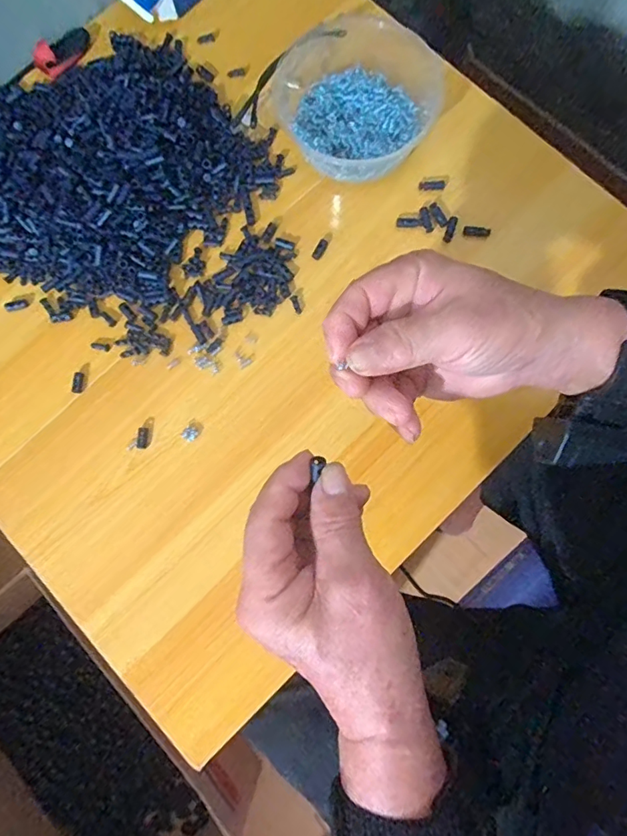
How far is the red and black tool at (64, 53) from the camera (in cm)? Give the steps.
Edge pixels: (35, 67), (87, 30)
Real size across the line of sight: about 6.0 cm
Apparent size = sqrt((87 - 35)^2 + (67 - 30)^2) = 64 px
Focal length: about 500 px
Depth = focal length * real size / apparent size = 500 * 6.0 / 64 = 46.9 cm
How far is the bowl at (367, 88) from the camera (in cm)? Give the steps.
Edge pixels: (304, 157), (421, 39)
Real size across the line of sight: about 15.0 cm
Apparent size = sqrt((421 - 304)^2 + (157 - 39)^2) = 166 px
Depth = focal length * real size / apparent size = 500 * 15.0 / 166 = 45.2 cm
